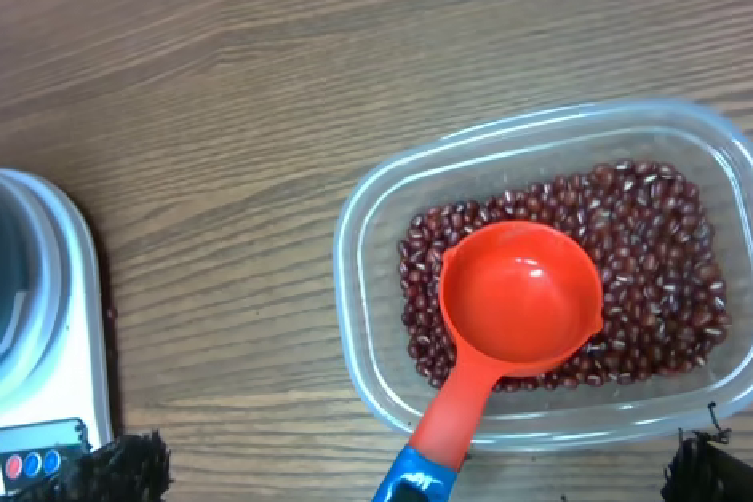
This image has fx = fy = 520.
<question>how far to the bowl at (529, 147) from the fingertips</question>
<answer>139 millimetres</answer>
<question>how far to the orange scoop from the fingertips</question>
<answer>137 millimetres</answer>
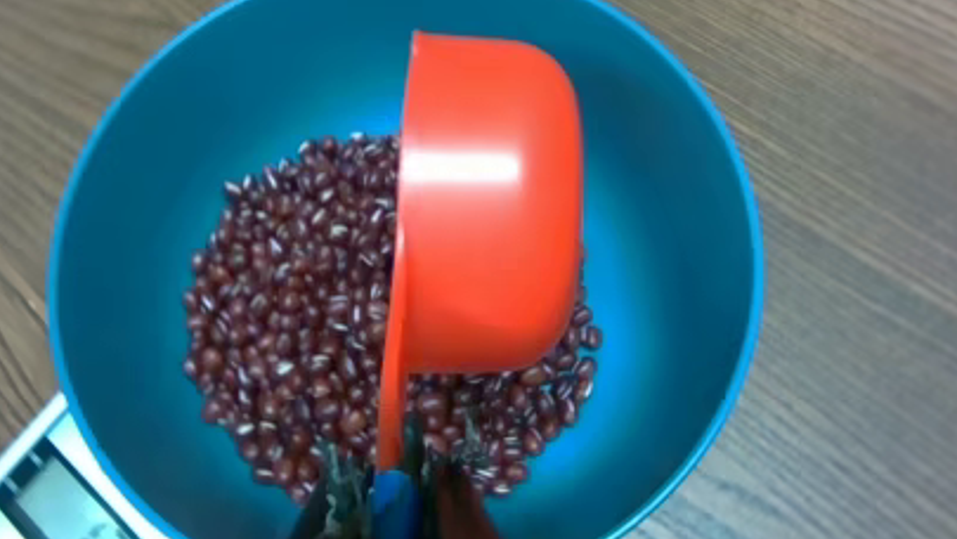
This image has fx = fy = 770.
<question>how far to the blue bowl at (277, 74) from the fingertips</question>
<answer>167 millimetres</answer>
